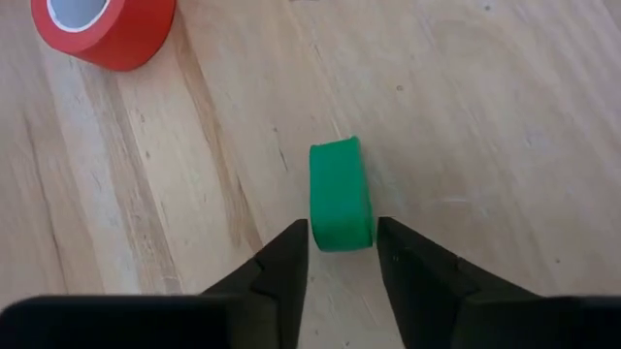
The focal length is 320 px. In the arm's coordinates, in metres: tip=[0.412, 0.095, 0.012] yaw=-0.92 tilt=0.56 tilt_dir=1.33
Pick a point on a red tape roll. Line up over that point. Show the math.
Red tape roll: pixel (102, 28)
Where the gripper would land: (342, 230)
Error right in the image ≈ -0.099 m
Error up in the image ≈ 0.082 m
Image right, in the arm's axes = (cos(yaw), sin(yaw)) = (cos(-0.92), sin(-0.92)) = (0.606, -0.796)
Image up, in the arm's axes = (-sin(yaw), cos(yaw)) = (0.796, 0.606)
Move = error right × image right + error up × image up = -0.099 × (0.606, -0.796) + 0.082 × (0.796, 0.606) = (0.005, 0.128) m
Goal = tip + move = (0.412, 0.095) + (0.005, 0.128) = (0.417, 0.223) m
Length of the move = √(0.005² + 0.128²) = 0.128 m
Lined up before moving (within 0.02 m)? 0.128 ≥ 0.02, so no
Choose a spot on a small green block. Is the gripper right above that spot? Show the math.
Small green block: pixel (341, 197)
Where the gripper would land: (342, 230)
Error right in the image ≈ 0.003 m
Error up in the image ≈ 0.012 m
Image right, in the arm's axes = (cos(yaw), sin(yaw)) = (cos(-0.92), sin(-0.92)) = (0.606, -0.796)
Image up, in the arm's axes = (-sin(yaw), cos(yaw)) = (0.796, 0.606)
Move = error right × image right + error up × image up = 0.003 × (0.606, -0.796) + 0.012 × (0.796, 0.606) = (0.011, 0.005) m
Goal = tip + move = (0.412, 0.095) + (0.011, 0.005) = (0.423, 0.100) m
Length of the move = √(0.011² + 0.005²) = 0.012 m
Lined up (within 0.02 m)? 0.012 < 0.02, so yes
